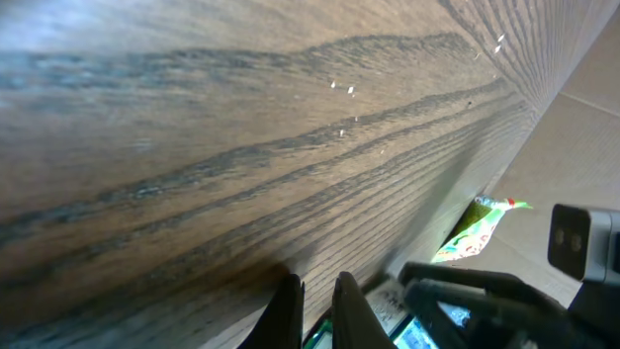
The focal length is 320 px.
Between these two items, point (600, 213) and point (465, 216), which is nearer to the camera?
point (600, 213)

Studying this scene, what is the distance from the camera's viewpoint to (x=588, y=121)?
0.74m

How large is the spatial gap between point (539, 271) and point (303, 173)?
970 mm

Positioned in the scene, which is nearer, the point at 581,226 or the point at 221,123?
the point at 221,123

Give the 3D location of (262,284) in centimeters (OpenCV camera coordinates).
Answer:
(-1.2, 2.8, 8.3)

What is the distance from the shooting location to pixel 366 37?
0.195 ft

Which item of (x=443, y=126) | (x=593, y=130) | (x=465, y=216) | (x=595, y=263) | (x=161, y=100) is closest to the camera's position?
(x=161, y=100)

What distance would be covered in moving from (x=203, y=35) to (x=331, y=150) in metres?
0.04

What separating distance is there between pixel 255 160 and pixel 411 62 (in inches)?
1.93

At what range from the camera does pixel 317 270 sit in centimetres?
11.1

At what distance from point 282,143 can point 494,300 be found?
0.17 m

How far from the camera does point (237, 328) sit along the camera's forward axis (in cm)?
8.6

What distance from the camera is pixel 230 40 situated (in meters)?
0.04

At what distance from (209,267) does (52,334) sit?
2.4 cm

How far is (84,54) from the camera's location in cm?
2.9

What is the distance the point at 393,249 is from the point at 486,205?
1.248 feet

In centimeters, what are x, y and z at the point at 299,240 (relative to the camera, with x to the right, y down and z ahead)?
(-0.3, 1.8, 8.6)

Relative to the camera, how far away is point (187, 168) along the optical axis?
0.04 metres

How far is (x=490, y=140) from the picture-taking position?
0.916 ft

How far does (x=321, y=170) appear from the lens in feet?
0.24

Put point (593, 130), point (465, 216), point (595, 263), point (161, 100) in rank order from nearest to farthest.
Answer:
1. point (161, 100)
2. point (595, 263)
3. point (465, 216)
4. point (593, 130)

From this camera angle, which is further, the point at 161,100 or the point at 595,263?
the point at 595,263

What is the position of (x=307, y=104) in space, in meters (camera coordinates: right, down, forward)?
(-0.001, -0.012, 0.057)
